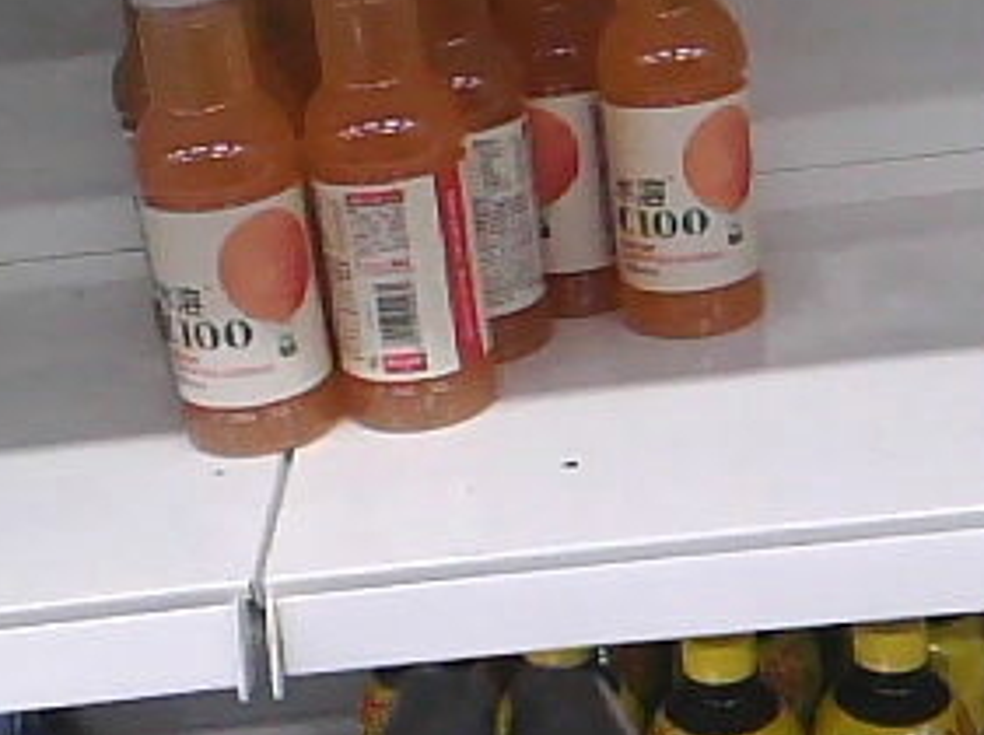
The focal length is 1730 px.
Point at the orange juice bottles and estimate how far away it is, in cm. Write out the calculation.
Pixel: (404, 159)
Edges: (311, 183), (460, 163)
Apparent span = √((460 - 311)² + (183 - 163)²) = 150 px
Physical span ≈ 5.8 cm
Depth = focal length × physical span / apparent span = 1730 × 5.8 / 150 = 66.9 cm
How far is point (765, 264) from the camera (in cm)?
82.4
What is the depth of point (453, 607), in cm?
59.3
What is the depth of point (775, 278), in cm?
80.8
